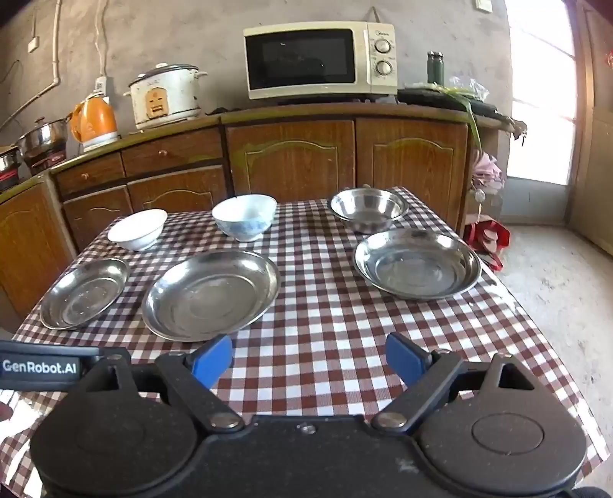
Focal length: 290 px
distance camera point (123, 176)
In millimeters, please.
approx. 795 mm
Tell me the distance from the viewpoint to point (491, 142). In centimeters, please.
approx. 106.9 cm
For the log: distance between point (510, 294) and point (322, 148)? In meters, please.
approx. 0.624 m
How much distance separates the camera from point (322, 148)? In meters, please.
approx. 0.769 m
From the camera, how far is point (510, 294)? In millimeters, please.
approx. 363 mm
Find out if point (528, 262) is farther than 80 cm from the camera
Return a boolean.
true
